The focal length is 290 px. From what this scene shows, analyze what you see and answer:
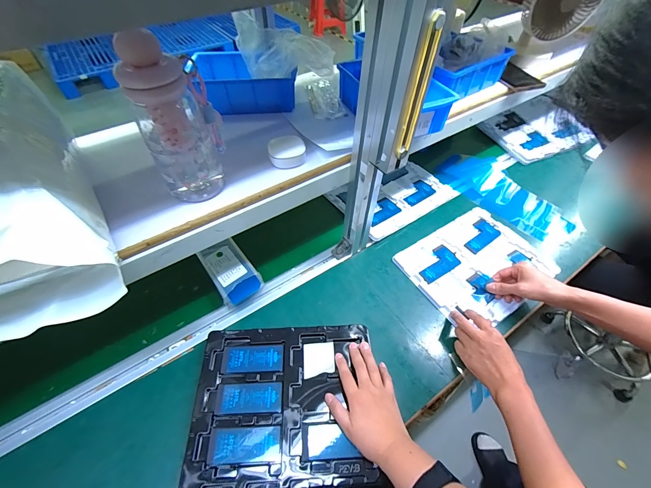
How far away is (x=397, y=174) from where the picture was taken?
0.801m

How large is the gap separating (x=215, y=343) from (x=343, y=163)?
0.372 metres

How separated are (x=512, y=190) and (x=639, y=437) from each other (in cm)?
116.8

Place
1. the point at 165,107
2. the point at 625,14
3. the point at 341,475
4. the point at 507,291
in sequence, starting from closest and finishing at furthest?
the point at 625,14 < the point at 165,107 < the point at 341,475 < the point at 507,291

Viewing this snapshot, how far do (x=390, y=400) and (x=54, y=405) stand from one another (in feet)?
1.685

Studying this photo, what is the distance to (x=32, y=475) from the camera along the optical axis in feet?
1.322

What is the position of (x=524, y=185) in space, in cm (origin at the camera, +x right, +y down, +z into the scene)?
(55.8, -16.5, 82.7)

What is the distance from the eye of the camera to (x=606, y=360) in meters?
1.296

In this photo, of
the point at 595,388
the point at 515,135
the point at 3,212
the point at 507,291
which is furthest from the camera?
the point at 595,388

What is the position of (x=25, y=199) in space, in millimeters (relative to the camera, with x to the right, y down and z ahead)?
(-255, -38, 250)

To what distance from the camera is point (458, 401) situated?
1138mm

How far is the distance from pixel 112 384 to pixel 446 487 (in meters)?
0.505

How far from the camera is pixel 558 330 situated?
132.5 cm

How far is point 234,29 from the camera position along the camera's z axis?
53.0cm

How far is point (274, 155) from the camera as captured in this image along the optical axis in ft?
1.457

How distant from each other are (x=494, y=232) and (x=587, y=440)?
104.4cm

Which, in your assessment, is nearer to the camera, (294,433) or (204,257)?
(294,433)

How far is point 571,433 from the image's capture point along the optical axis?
112.0 centimetres

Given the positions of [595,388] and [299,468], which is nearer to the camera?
[299,468]

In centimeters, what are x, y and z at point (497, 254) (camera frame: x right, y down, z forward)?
(38.3, 2.2, 65.4)

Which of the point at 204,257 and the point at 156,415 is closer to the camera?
the point at 156,415

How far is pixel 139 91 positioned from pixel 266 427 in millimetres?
460

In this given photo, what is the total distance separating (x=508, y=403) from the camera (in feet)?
1.386
